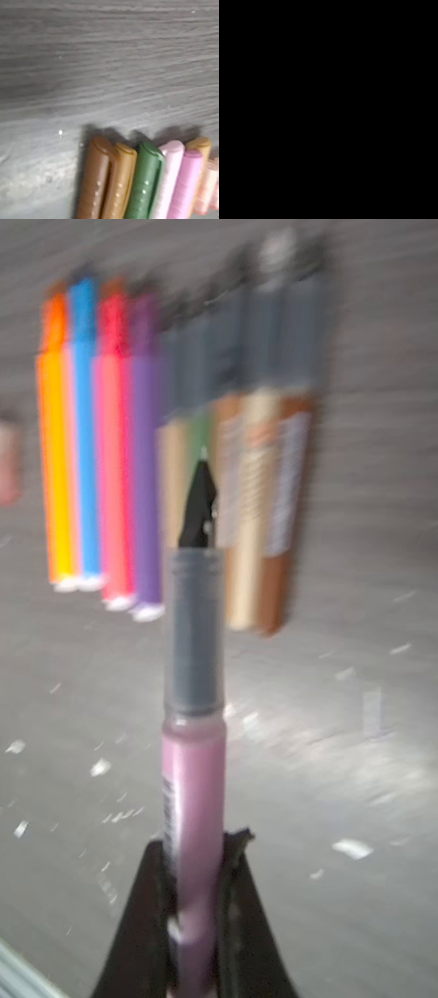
Operator: camera distance: the pen caps at [166, 182] less than pixel [52, 96]?
a: Yes
b: No
Robot: b
Operator: Would you say pixel [59, 72] or pixel [218, 114] is farther from the camera?
a: pixel [59, 72]
b: pixel [218, 114]
Robot: b
Operator: How far does pixel [108, 26] lie from the point of view of this shot?
a: 2.6 inches
b: 4.5 inches
Robot: b
Operator: What's the range from the camera to pixel [40, 137]?
a: 4.8 inches
b: 1.2 inches
c: 2.4 inches
Robot: a
Operator: What's the range from the camera to pixel [162, 44]?
a: 5.0 inches
b: 7.3 inches
Robot: a
Operator: how about pixel [63, 26], is it farther than 10 inches from the camera
a: Yes
b: No
Robot: b
Operator: how far between the pen caps at [166, 182] and pixel [59, 72]
a: 1.6 inches
b: 3.4 inches
Robot: b
